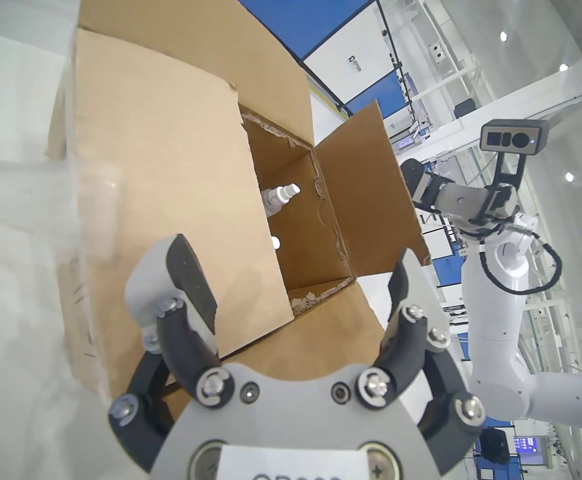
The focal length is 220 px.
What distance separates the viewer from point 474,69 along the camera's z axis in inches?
173.61

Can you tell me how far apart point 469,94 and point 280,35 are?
4.848 meters

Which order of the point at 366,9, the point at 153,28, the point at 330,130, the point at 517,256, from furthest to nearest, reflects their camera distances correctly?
1. the point at 330,130
2. the point at 366,9
3. the point at 517,256
4. the point at 153,28

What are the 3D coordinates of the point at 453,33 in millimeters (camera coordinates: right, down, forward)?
(3519, -4666, 4396)

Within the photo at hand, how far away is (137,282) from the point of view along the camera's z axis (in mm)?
82

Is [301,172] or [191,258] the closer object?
[191,258]

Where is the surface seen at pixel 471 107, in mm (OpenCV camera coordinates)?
(3773, -2880, 4409)

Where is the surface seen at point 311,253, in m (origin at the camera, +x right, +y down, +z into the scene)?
(0.026, 0.023, 0.379)

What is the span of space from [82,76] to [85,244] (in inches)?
3.95

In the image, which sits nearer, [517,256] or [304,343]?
[304,343]

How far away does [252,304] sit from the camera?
170 mm

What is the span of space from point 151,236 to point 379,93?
4376mm

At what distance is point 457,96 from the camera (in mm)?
4644

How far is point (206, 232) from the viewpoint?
155mm

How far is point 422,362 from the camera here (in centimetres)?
6.8

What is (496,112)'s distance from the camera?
12.622 feet

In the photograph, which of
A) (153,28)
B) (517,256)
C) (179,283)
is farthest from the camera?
(517,256)

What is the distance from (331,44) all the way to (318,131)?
966 millimetres

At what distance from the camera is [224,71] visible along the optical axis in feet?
0.717

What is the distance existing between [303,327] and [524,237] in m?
0.355

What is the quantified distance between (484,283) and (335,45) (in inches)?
125.03

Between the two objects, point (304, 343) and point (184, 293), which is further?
point (304, 343)

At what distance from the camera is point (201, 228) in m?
0.153
